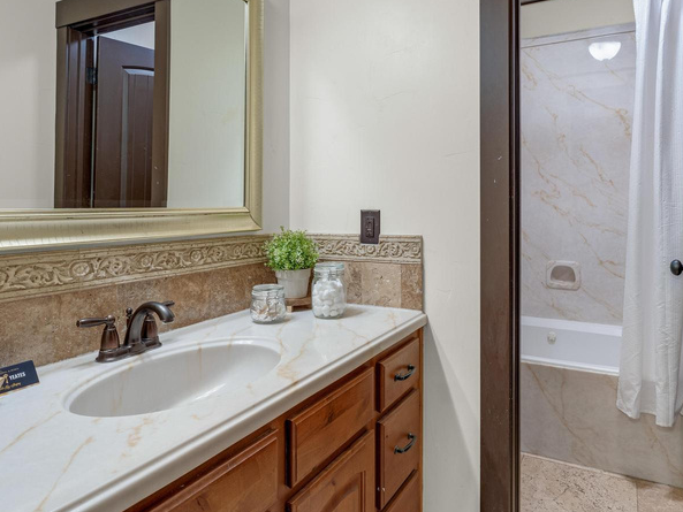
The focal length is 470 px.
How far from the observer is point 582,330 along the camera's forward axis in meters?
2.65

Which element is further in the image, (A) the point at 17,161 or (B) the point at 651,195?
(B) the point at 651,195

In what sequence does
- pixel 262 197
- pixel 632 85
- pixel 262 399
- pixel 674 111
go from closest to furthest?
pixel 262 399, pixel 262 197, pixel 674 111, pixel 632 85

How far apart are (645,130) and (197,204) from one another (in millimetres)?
2018

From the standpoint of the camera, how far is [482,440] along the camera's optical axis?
4.88ft

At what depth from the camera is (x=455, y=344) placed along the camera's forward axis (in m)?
1.54

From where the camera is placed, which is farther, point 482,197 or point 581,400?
point 581,400

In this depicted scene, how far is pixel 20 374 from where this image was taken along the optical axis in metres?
1.00

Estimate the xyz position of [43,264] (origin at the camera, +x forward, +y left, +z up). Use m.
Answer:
(1.11, 0.65, -0.01)

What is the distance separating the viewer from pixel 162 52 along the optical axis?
4.34 feet

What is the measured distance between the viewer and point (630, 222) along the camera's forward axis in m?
2.11

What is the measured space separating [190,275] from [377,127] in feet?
2.53

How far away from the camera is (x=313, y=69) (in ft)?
5.67

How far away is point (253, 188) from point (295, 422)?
89cm

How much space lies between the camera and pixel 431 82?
1.49m

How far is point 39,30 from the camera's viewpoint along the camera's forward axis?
106cm

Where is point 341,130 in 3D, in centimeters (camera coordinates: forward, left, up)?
(168, 0, 46)

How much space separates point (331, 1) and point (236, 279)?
41.5 inches

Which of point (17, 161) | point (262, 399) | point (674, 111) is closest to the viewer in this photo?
point (262, 399)

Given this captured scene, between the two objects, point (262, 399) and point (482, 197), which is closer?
point (262, 399)

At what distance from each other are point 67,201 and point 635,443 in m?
2.31

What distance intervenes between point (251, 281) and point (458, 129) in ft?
2.82

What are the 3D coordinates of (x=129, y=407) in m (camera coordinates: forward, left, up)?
(1.12, 0.46, -0.33)
